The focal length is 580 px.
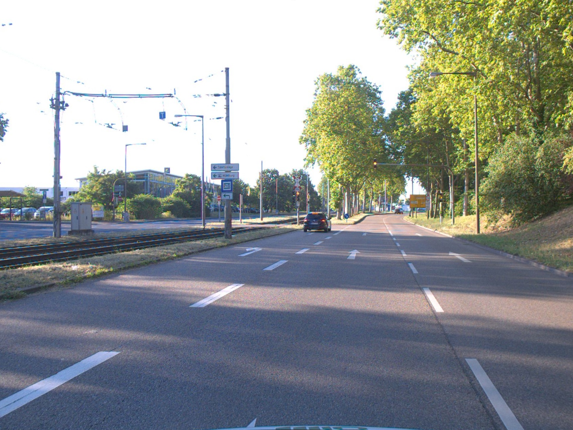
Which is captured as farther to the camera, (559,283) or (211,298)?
(559,283)

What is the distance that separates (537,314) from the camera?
8835 millimetres

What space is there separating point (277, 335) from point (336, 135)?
67.7 meters

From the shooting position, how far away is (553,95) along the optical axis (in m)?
37.0

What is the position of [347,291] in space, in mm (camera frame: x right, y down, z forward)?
(1168, 1407, 11150)

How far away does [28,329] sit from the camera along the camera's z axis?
737 centimetres

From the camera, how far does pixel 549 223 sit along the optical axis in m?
29.9

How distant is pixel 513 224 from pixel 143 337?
3327 cm

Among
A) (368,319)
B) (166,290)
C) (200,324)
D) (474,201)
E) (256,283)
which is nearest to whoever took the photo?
(200,324)

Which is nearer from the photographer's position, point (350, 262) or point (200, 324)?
point (200, 324)

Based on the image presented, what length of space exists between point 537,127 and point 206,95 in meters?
21.9

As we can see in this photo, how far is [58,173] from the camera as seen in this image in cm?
2982

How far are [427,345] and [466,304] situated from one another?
3.35 metres

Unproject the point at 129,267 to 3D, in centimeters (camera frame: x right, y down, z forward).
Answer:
(-401, 128, 1484)

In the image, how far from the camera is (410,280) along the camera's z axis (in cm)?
1305

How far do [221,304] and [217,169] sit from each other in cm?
1946

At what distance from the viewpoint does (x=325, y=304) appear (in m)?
9.52

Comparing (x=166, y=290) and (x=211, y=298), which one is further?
(x=166, y=290)

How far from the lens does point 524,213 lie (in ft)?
121

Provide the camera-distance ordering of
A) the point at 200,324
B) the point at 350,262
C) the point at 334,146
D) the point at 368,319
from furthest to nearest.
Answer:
the point at 334,146, the point at 350,262, the point at 368,319, the point at 200,324

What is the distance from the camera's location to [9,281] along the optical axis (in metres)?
10.6

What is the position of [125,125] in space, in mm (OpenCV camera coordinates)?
(-8705, -4591, 31306)

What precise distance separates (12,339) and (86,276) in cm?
594
